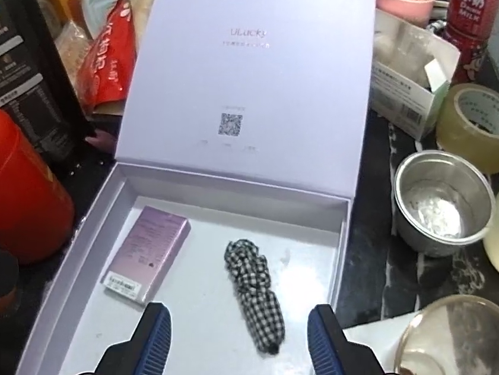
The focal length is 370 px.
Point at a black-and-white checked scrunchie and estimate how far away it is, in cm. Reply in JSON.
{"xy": [256, 288], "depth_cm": 28.1}
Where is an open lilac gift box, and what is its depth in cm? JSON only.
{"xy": [68, 261], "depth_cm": 28.8}
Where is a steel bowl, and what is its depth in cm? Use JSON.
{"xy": [443, 210], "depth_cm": 31.5}
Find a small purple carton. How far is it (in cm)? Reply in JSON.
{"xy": [148, 252], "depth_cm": 32.0}
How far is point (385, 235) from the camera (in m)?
0.32
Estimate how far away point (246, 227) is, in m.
0.34
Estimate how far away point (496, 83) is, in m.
0.41
